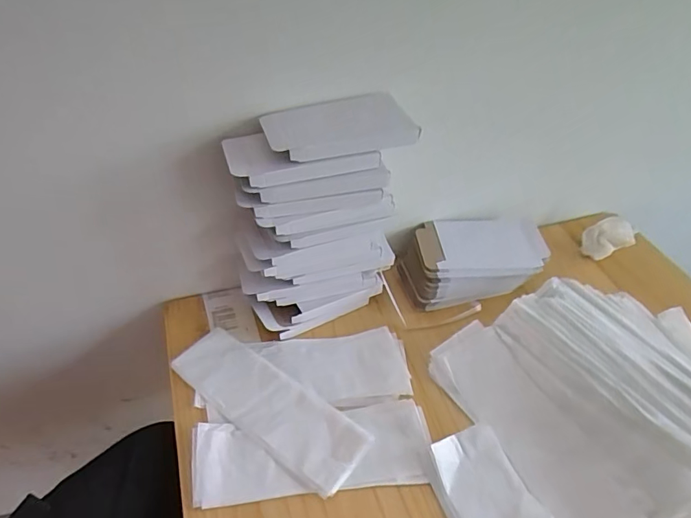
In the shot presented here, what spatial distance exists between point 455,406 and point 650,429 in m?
0.19

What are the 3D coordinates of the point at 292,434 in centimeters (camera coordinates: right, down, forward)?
(-5.9, 19.4, 51.7)

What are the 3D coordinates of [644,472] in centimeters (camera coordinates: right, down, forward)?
(28.8, 20.8, 46.9)

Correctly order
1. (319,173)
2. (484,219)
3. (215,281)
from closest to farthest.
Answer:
(319,173), (215,281), (484,219)

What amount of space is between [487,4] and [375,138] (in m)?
0.15

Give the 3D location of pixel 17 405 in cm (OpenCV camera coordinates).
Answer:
(-51.6, 22.9, 71.7)

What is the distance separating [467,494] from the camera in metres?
0.48

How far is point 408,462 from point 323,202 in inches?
11.38

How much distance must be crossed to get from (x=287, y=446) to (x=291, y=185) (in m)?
0.28

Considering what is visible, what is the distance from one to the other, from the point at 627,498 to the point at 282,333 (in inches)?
15.97

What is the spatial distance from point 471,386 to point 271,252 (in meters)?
0.28

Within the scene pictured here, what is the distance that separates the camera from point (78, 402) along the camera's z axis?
74.8 centimetres

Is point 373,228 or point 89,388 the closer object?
point 373,228

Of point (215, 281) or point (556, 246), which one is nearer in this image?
point (215, 281)

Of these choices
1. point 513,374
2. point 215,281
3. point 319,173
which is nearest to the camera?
point 319,173

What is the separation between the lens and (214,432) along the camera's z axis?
1.686ft

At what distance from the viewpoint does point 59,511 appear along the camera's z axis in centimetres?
47.5

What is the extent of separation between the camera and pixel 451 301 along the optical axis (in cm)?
66.4

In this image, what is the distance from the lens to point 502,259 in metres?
0.77

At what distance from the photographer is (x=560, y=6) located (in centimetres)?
47.4

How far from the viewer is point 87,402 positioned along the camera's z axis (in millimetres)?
754

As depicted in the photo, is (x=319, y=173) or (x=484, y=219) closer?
(x=319, y=173)

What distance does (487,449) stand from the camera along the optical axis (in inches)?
20.01
